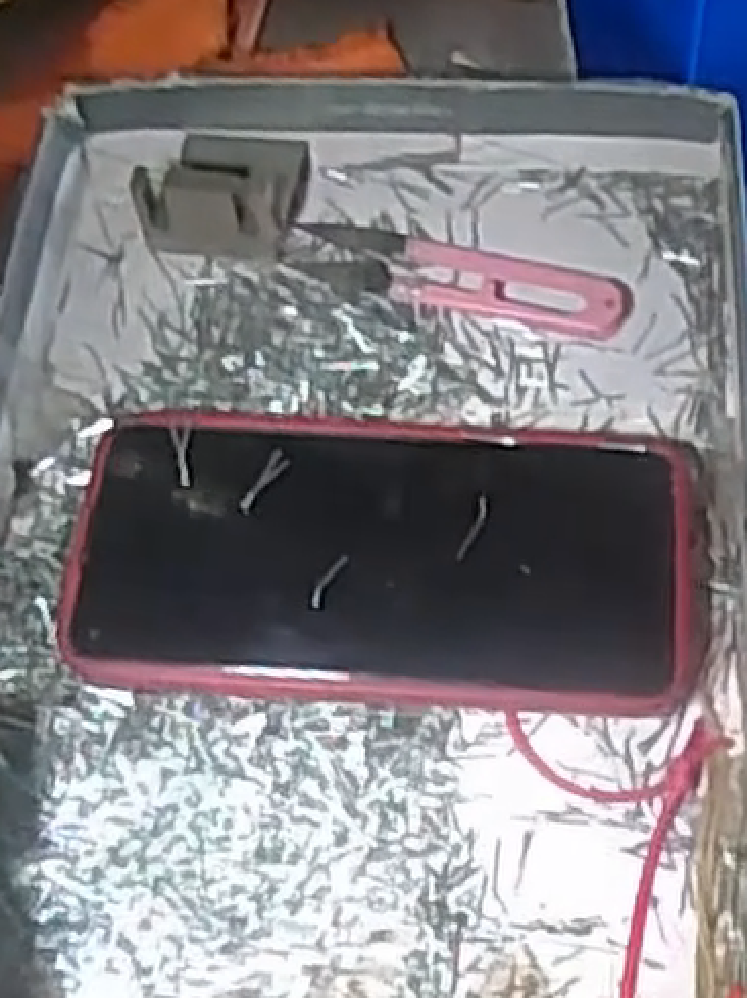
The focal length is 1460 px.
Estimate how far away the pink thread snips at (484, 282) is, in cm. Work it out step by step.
Opposite edges: (297, 232), (633, 305)
Real size across the view ~ 10.4 cm
Size in the image = sqrt((633 - 297)**2 + (305 - 232)**2) = 344 px
Depth = focal length * real size / size in the image = 1460 * 10.4 / 344 = 44.1 cm
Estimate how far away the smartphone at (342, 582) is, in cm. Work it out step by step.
Opposite edges: (66, 558), (707, 594)
Real size across the view ~ 17.1 cm
Size in the image = sqrt((707 - 66)**2 + (594 - 558)**2) = 642 px
Depth = focal length * real size / size in the image = 1460 * 17.1 / 642 = 38.9 cm
